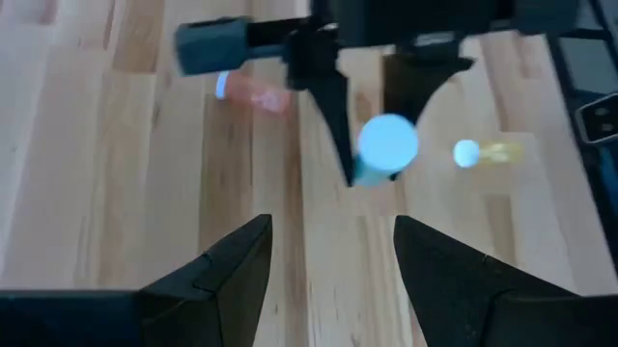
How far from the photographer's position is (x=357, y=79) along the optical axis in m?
0.319

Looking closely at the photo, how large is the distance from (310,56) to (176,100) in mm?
179

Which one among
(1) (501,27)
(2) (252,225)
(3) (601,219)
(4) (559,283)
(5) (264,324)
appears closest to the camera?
(2) (252,225)

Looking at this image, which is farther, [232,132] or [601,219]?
[601,219]

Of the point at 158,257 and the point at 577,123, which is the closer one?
the point at 158,257

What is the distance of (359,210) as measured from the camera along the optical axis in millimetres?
279

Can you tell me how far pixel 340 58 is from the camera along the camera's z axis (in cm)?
32.5

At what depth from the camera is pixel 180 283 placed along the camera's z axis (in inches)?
2.36

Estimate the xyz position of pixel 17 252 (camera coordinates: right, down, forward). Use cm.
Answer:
(-21.2, 5.5, 22.4)

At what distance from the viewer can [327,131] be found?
296 mm

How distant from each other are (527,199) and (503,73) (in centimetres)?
14.8

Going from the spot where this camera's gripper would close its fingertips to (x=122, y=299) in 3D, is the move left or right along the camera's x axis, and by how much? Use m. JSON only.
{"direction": "left", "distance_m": 0.031}

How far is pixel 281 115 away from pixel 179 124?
9.1 cm

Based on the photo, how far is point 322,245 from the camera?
0.264 m

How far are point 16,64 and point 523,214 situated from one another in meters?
0.481

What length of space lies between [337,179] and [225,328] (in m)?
0.228

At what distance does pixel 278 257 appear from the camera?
255mm

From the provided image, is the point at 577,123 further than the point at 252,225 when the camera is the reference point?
Yes

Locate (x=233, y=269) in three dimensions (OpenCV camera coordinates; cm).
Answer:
(-1.7, 2.0, 6.6)

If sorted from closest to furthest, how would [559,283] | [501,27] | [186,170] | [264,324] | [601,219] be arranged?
[501,27]
[264,324]
[186,170]
[559,283]
[601,219]

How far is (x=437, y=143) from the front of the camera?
1.030 ft

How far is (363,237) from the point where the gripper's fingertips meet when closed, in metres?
0.170

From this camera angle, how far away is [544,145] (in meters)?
0.337

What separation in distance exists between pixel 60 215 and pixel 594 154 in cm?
51.2

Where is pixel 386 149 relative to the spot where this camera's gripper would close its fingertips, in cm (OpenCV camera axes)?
(2.5, -3.1, 3.5)

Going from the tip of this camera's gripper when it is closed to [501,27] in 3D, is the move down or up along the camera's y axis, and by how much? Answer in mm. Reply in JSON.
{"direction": "up", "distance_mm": 91}

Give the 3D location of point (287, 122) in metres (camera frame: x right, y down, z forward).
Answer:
(-0.022, -0.050, 0.291)
